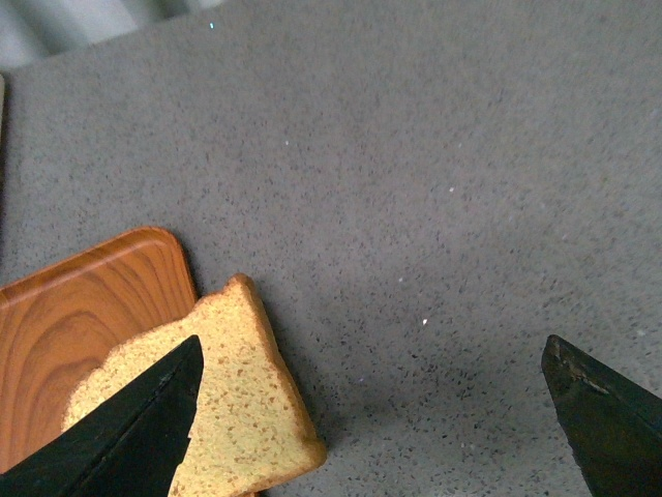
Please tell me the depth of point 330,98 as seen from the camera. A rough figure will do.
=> 35 cm
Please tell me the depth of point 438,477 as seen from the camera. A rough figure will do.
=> 22 cm
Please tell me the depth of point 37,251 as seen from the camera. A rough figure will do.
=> 32 cm
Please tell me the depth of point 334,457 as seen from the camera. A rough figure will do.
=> 24 cm
